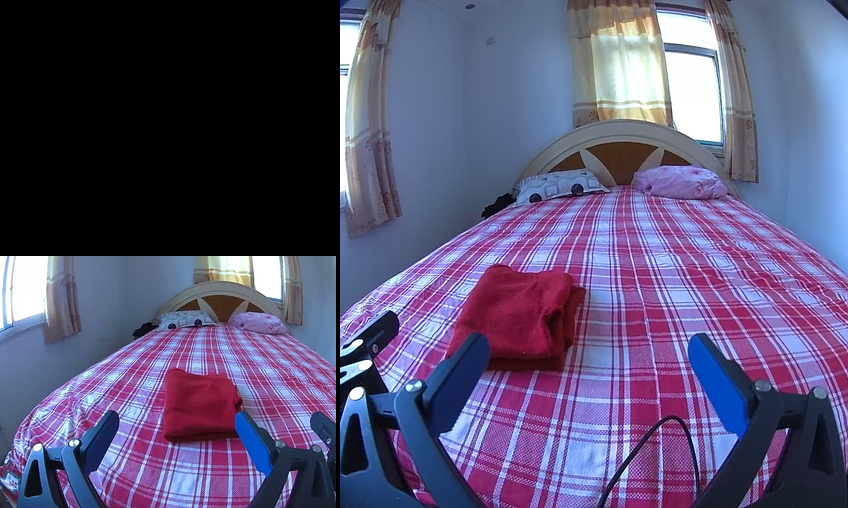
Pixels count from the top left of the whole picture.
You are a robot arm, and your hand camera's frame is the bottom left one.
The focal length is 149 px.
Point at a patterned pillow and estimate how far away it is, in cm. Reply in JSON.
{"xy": [186, 320], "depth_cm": 145.8}
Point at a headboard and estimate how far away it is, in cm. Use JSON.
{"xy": [220, 296], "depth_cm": 166.0}
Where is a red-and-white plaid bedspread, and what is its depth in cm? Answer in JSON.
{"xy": [260, 357], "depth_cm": 72.0}
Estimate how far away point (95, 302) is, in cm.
141.3
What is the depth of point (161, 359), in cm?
73.3
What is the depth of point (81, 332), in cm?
128.5
